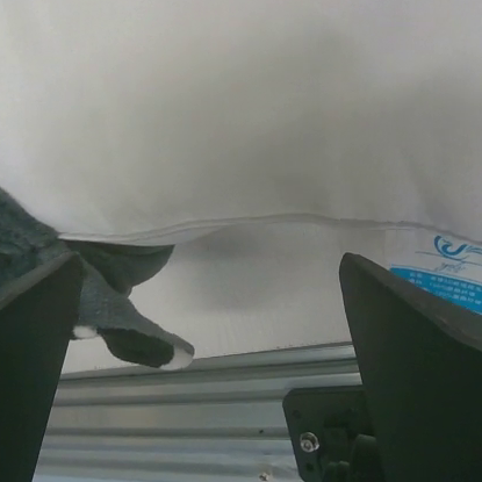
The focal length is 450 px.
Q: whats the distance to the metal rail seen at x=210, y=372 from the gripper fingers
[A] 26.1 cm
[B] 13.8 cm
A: A
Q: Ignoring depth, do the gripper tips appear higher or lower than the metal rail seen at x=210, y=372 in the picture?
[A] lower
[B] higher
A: B
